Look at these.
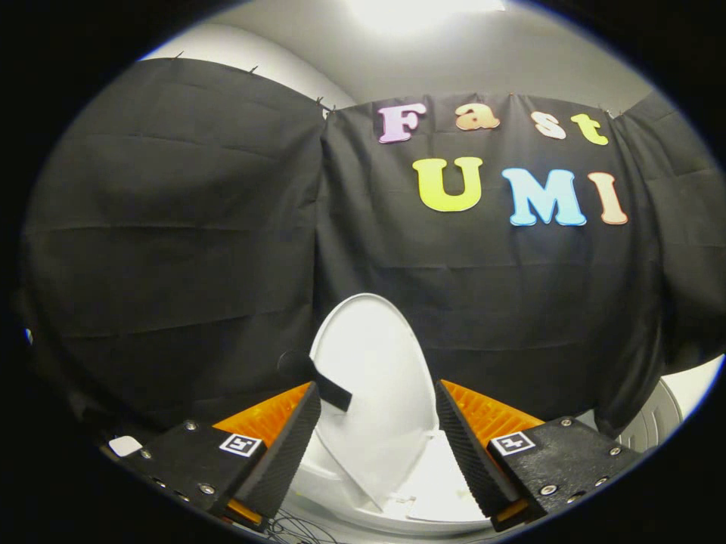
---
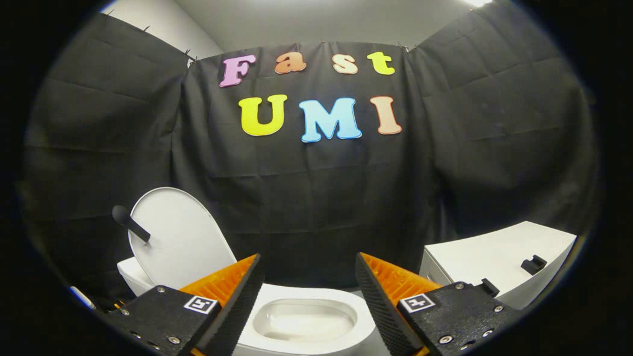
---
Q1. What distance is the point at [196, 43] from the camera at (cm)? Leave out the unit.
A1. 136.6

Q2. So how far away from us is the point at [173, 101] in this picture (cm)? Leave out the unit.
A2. 101.6

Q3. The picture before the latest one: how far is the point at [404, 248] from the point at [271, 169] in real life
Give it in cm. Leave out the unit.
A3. 70.1

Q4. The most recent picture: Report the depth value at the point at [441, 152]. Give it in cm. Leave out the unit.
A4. 101.5

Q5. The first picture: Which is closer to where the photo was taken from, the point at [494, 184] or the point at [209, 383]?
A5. point at [209, 383]

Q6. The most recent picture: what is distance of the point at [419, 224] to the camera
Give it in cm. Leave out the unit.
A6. 112.2

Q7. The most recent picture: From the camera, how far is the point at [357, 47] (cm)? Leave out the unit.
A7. 119.4

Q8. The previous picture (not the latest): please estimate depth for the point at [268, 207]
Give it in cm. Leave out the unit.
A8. 93.4

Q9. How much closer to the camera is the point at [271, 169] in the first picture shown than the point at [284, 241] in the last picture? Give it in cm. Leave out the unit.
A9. 15.9

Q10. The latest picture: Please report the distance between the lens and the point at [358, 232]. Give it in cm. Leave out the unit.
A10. 111.9

